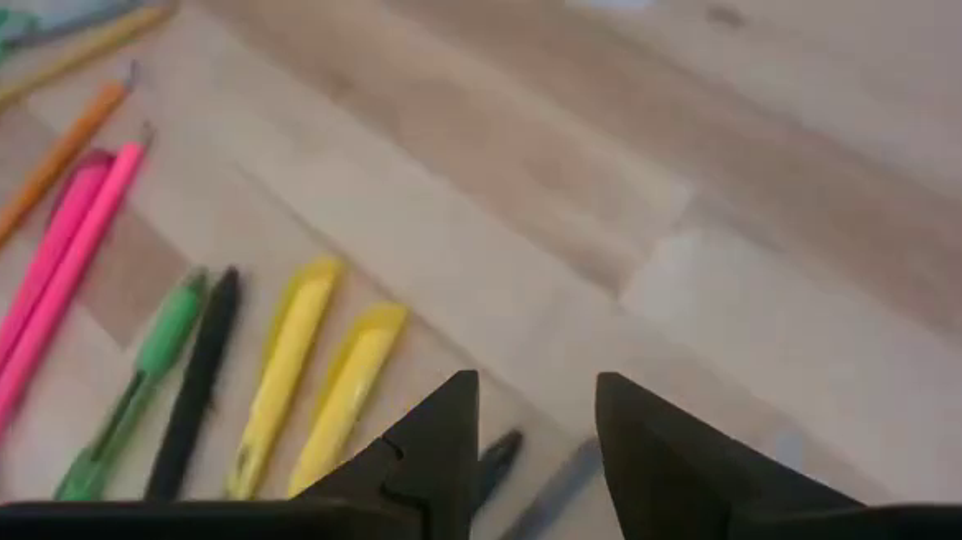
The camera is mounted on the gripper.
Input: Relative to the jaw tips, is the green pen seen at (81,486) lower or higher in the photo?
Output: Lower
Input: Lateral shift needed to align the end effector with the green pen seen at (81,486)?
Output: Left by 16.9 cm
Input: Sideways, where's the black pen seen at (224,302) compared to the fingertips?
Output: Left by 11.2 cm
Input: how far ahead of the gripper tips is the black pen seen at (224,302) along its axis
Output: 9.5 cm
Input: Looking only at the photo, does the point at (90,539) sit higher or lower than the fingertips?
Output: Lower
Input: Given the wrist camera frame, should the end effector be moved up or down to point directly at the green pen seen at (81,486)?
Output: Down
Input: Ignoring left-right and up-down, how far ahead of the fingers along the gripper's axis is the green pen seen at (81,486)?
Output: 7.2 cm
